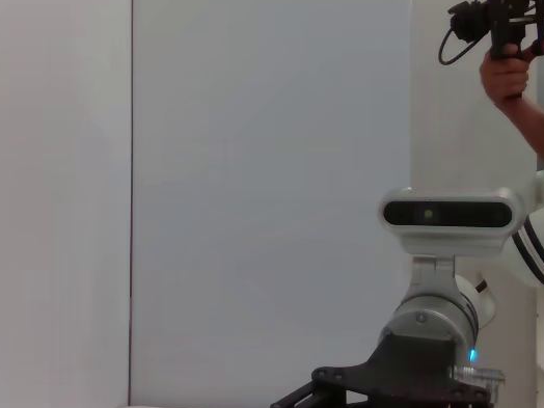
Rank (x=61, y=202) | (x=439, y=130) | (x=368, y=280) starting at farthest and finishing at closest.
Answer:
(x=439, y=130) > (x=368, y=280) > (x=61, y=202)

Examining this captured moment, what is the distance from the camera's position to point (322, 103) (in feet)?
2.870

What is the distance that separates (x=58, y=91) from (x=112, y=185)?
0.170 m

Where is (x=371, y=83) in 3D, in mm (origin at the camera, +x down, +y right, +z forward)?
(-166, 136, 866)

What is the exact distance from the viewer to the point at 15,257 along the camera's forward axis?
2.110 ft

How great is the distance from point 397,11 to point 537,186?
44.03 inches

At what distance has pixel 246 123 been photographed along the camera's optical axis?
891 millimetres

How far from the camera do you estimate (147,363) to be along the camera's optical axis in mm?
900

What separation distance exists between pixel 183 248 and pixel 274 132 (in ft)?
0.690

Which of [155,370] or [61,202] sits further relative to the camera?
[155,370]

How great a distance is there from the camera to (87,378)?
78.8cm

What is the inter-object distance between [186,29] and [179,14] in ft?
0.085

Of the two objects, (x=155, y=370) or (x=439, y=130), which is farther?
(x=439, y=130)

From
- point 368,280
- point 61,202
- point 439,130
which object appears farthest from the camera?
point 439,130

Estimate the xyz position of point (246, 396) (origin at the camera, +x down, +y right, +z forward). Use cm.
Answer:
(26.3, -3.5, 87.5)

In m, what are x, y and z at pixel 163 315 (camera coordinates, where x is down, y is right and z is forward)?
(0.158, -0.154, 0.900)

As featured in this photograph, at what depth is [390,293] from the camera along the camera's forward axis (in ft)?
2.803

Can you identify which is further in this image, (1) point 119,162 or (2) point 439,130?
(2) point 439,130

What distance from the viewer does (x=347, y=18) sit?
873 mm

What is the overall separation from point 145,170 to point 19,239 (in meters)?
0.288

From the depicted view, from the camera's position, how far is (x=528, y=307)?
188.8cm

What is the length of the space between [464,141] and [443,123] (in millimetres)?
72

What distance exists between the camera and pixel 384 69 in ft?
2.835
